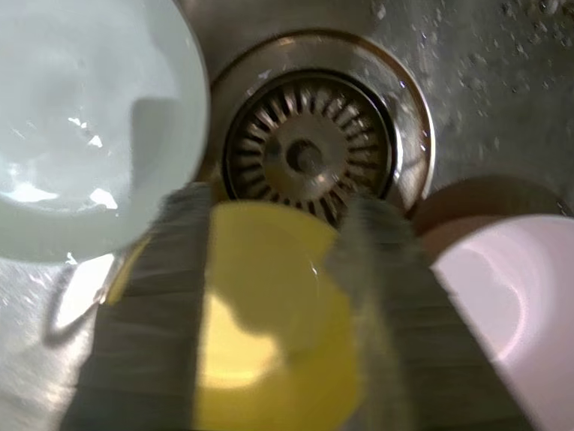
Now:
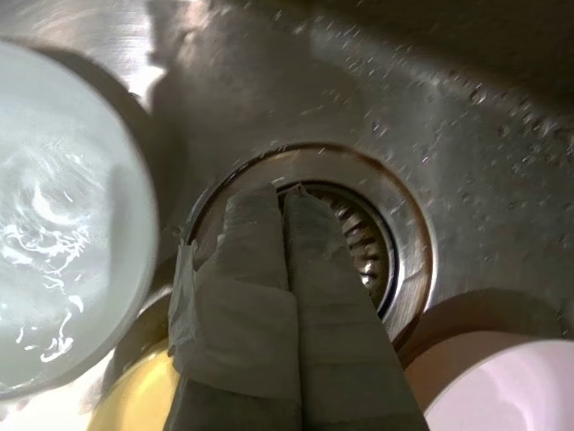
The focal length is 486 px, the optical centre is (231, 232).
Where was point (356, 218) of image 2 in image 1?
[355, 107]
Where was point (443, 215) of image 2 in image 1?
[442, 101]
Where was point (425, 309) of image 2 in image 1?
[423, 196]
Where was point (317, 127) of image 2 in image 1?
[314, 12]
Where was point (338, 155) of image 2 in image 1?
[337, 42]
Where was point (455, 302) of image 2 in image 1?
[453, 189]
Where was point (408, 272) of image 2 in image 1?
[406, 160]
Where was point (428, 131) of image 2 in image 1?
[429, 13]
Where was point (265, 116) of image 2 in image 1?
[262, 1]
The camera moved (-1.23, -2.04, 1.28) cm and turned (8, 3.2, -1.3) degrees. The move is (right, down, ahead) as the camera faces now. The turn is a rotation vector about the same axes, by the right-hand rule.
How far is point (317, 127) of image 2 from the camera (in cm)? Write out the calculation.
Same point in image 1: (314, 12)
Lens distortion: small
Corrected for the turn = (314, 12) rotated by (-8, -3.2, 1.3) degrees = (287, 92)
Shift in y = 92 − 127 = -35 px
Pixels from centre = 92 − 232 = -140 px
Depth = (focal length × move down − pixels from centre × move ahead) / shift = (486 × (-2.04) − (-140) × 1.28) / (-35) = (-991.44 − (-179.2)) / (-35) = -812.24 / (-35) = 23.2 cm
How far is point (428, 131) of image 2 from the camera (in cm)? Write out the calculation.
Same point in image 1: (429, 13)
Lens distortion: small
Corrected for the turn = (429, 13) rotated by (-8, -3.2, 1.3) degrees = (393, 98)
Shift in x = 393 − 428 = -35 px
Pixels from centre = 393 − 231 = 162 px
Depth = (focal length × move right − pixels from centre × move ahead) / shift = (486 × (-1.23) − 162 × 1.28) / (-35) = (-597.78 − 207.36) / (-35) = -805.14 / (-35) = 23.0 cm
